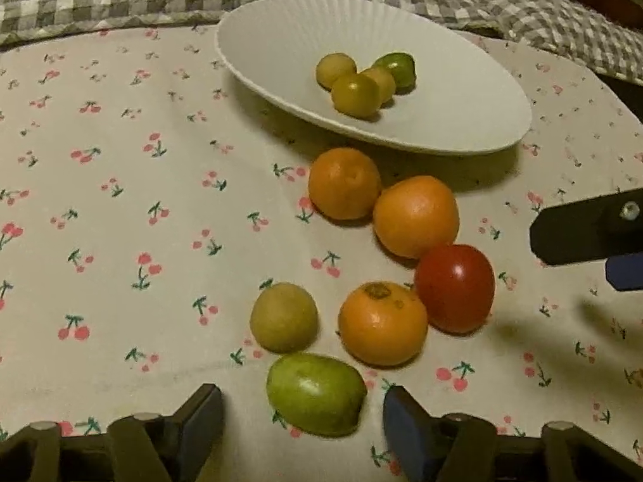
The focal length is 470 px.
After a left-right flip of the picture, where would the green fruit at (x=319, y=394) sit relative to the red tomato at (x=453, y=279): right or left? -> right
Hooking the red tomato at (x=453, y=279) and towing it rightward across the picture would take it which way, away from the centre or toward the centre? -> away from the centre
Sorting the green fruit at (x=319, y=394) and the red tomato at (x=453, y=279) by pixel row counted from the top, smallest first, which ends up first in the list: the red tomato at (x=453, y=279) or the green fruit at (x=319, y=394)? -> the red tomato
